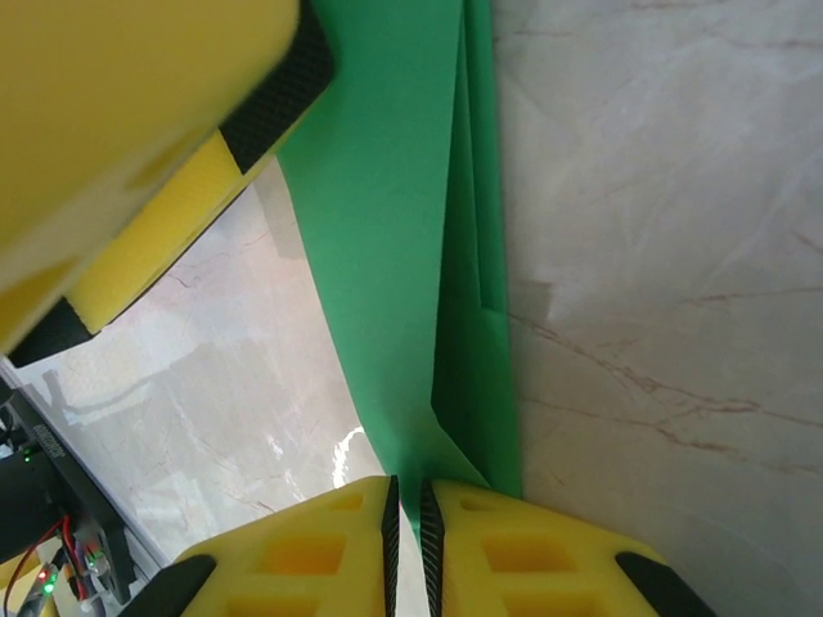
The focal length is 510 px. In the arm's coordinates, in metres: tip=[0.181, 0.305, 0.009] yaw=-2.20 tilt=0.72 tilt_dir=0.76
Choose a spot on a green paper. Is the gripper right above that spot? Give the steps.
Green paper: at (390, 161)
Spot straight below the gripper: (414, 499)
Offset right in the image ≈ -0.003 m
Offset up in the image ≈ 0.060 m
Image right, in the arm's axes = (cos(yaw), sin(yaw)) = (cos(-2.20), sin(-2.20)) = (-0.589, -0.808)
Image up, in the arm's axes = (-sin(yaw), cos(yaw)) = (0.808, -0.589)
Move = offset right × image right + offset up × image up = -0.003 × (-0.589, -0.808) + 0.060 × (0.808, -0.589) = (0.050, -0.033) m
Goal = tip + move = (0.181, 0.305) + (0.050, -0.033) = (0.231, 0.272) m
Length of the move = √(0.050² + (-0.033)²) = 0.060 m
Lined up (within 0.02 m)? 0.060 ≥ 0.02, so no
